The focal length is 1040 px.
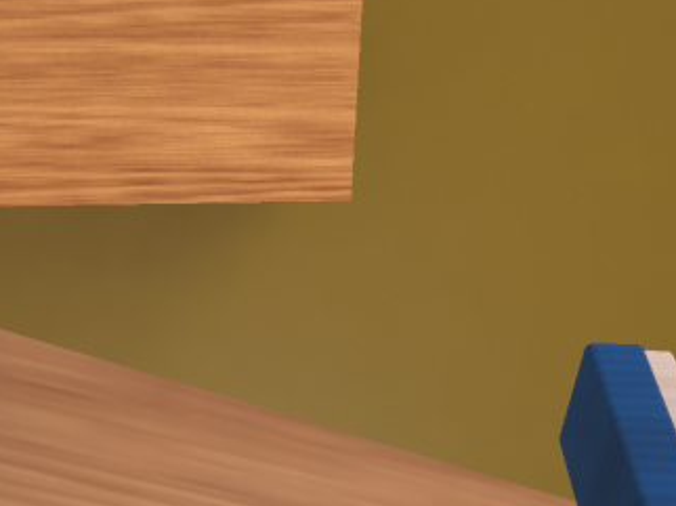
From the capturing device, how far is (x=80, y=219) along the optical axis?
0.222 meters

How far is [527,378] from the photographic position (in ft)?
0.847

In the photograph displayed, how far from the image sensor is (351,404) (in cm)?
25.3

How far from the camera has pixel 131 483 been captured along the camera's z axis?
0.833ft

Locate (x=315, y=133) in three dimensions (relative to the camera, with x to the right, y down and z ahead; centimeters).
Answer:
(-0.4, -2.2, 18.8)

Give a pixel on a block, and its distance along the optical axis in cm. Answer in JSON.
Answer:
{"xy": [110, 76], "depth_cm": 17.7}

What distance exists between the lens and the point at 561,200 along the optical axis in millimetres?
239

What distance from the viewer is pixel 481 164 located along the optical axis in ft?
0.760

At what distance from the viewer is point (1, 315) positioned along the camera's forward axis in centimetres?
22.8

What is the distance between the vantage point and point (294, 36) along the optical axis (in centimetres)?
17.9
